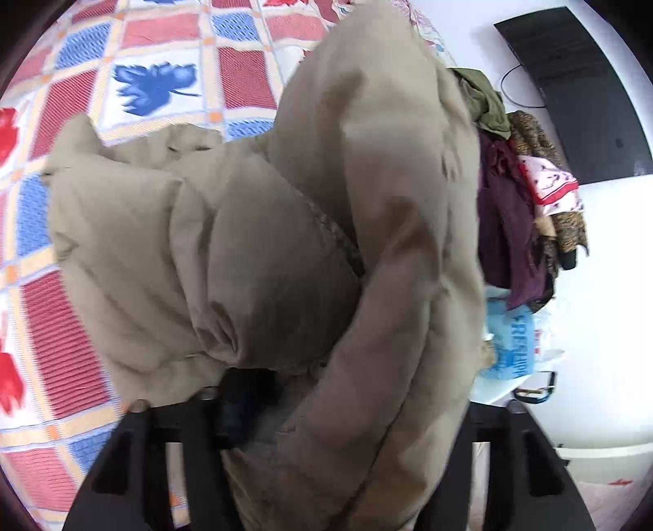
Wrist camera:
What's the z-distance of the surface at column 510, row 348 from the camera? 0.691m from the camera.
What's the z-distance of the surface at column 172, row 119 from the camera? 0.241m from the camera.
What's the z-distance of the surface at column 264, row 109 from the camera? 0.323m from the camera.
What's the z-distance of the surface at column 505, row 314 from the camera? 0.691m from the camera.
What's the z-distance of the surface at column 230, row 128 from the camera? 0.290m from the camera.
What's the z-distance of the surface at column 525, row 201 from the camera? 0.493m from the camera.
